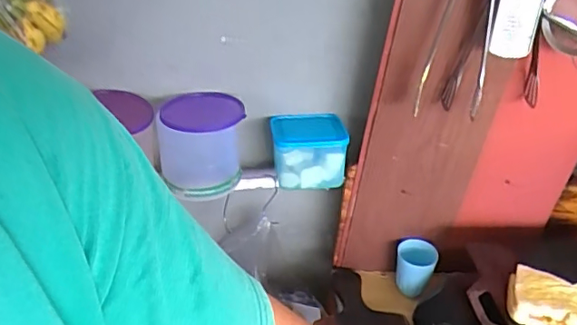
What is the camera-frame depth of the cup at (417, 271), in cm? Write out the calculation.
Edges: (413, 237), (413, 298)
Real size across the line of sight: about 11.8 cm
Size in pixels = 298 - 237 = 61 px
Focal length: about 540 px
Depth = focal length * real size / size in pixels = 540 * 11.8 / 61 = 104.5 cm
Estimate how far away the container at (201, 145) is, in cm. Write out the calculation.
Edges: (201, 91), (201, 199)
Real size across the line of sight: about 19.0 cm
Size in pixels = 199 - 91 = 108 px
Depth = focal length * real size / size in pixels = 540 * 19.0 / 108 = 95.0 cm
